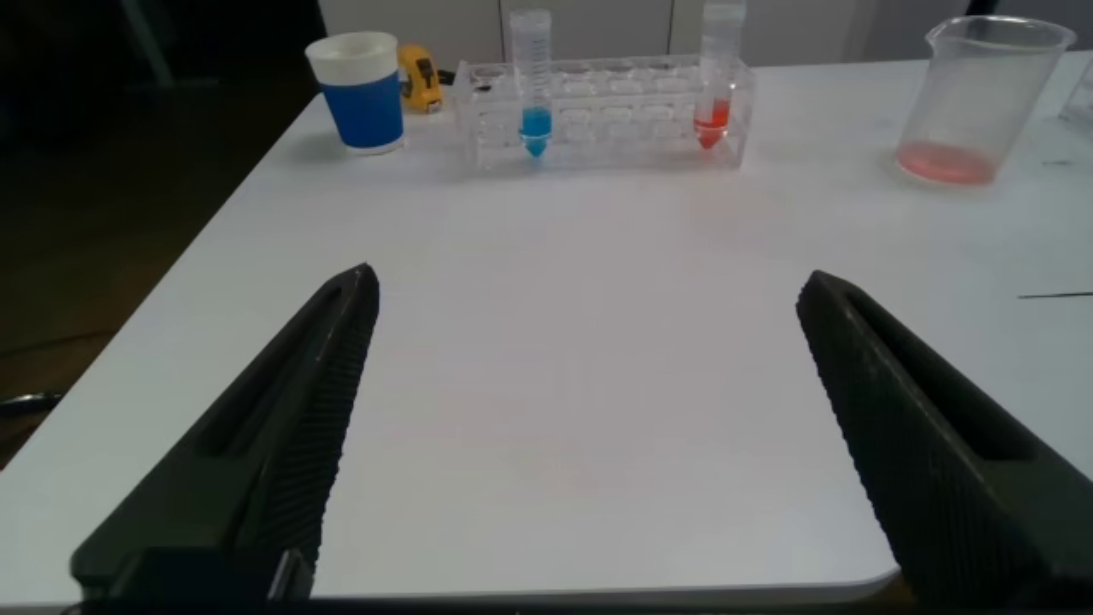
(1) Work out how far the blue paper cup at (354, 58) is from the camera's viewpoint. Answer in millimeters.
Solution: About 451mm from the camera.
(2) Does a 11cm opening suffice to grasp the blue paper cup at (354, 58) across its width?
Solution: Yep.
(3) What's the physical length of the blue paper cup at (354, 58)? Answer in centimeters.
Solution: My estimate is 10.6cm.
